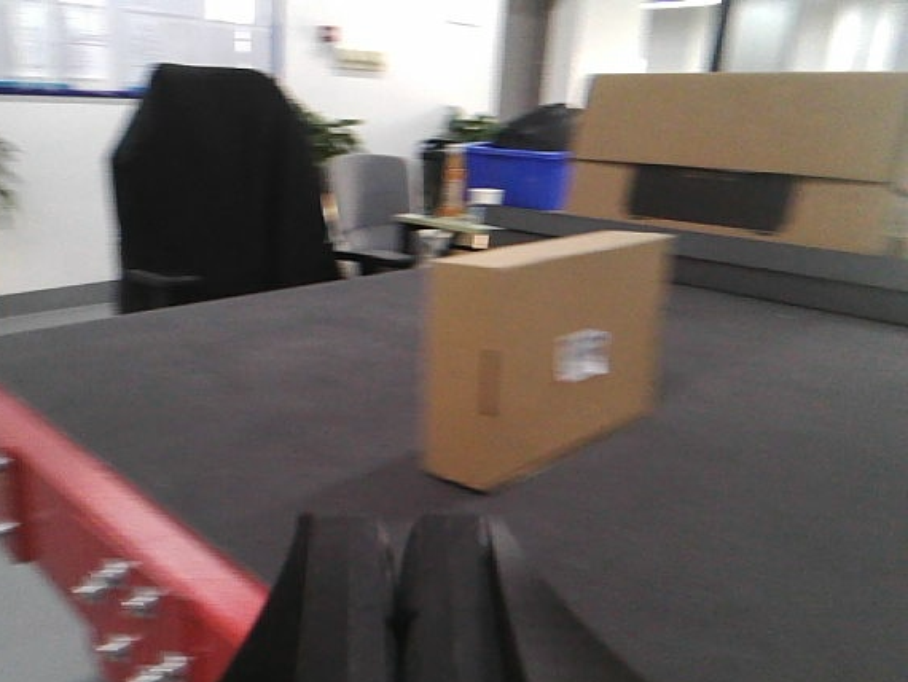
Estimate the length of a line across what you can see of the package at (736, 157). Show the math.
Actual size: about 22.9 cm
Endpoints: (736, 74), (736, 235)
Size in the image = 235 - 74 = 161 px
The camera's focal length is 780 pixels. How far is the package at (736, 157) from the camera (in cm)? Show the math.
Distance = focal length * actual size / size in the image = 780 * 22.9 / 161 = 110.9 cm
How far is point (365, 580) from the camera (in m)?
0.098
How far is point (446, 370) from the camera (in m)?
0.520
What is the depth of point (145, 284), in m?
1.637
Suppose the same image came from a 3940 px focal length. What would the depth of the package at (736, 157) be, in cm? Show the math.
Distance = focal length * actual size / size in the image = 3940 * 22.9 / 161 = 560.4 cm
